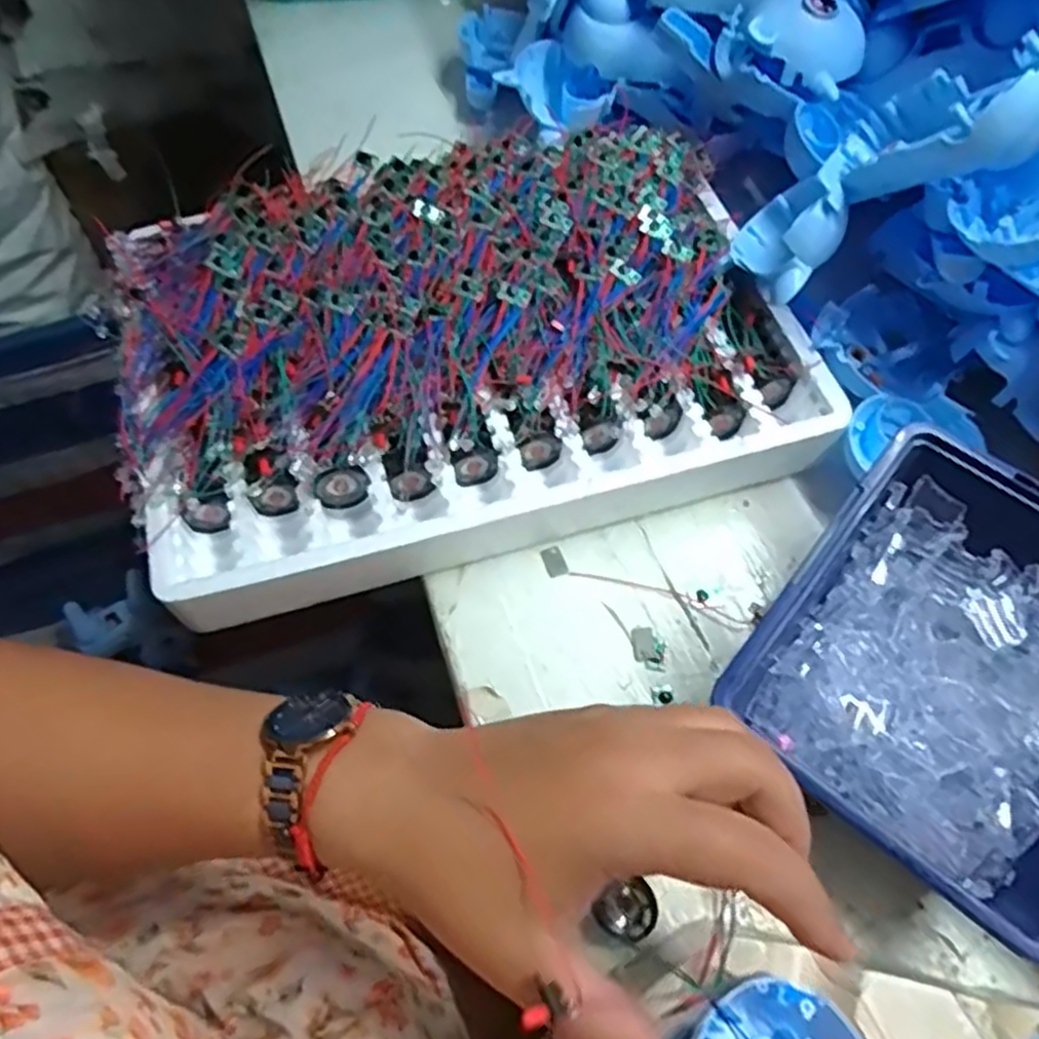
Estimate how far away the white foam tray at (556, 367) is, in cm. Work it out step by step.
Edge pixels: (124, 489), (787, 310)
Physical size ≈ 37.0 cm
Size in the image = √((787 - 124)² + (489 - 310)²) = 687 px
Focal length ≈ 760 px
Distance = focal length × physical size / size in the image = 760 × 37.0 / 687 = 40.9 cm
